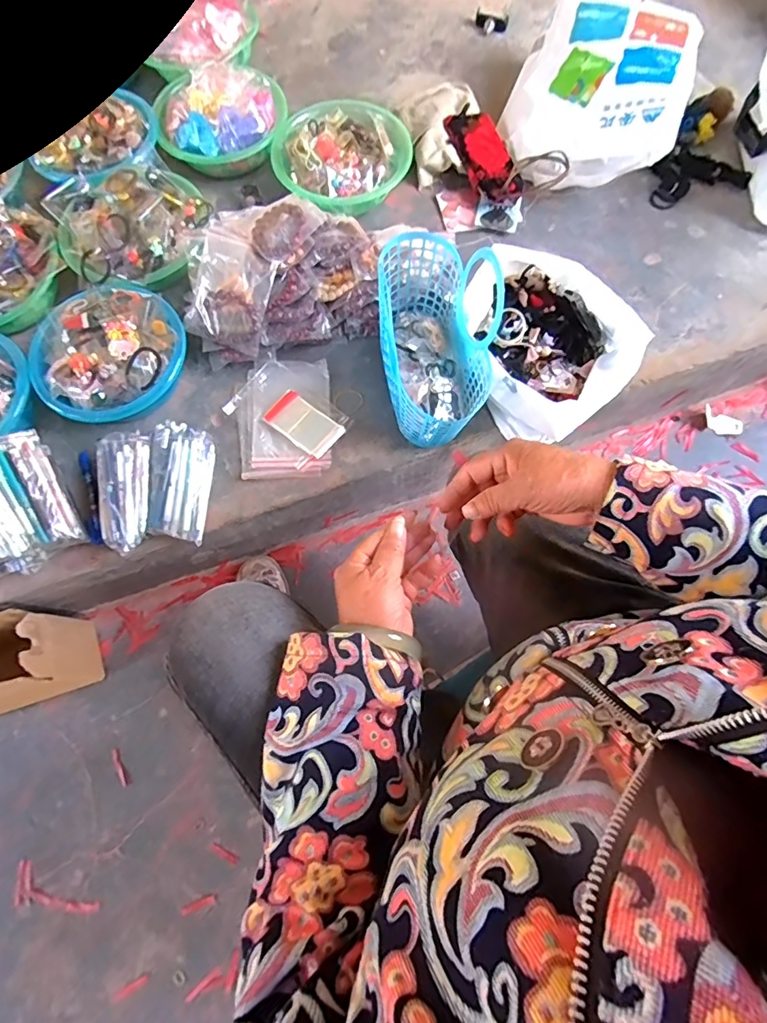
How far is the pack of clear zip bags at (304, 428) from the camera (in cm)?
75.1
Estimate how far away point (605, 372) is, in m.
0.647
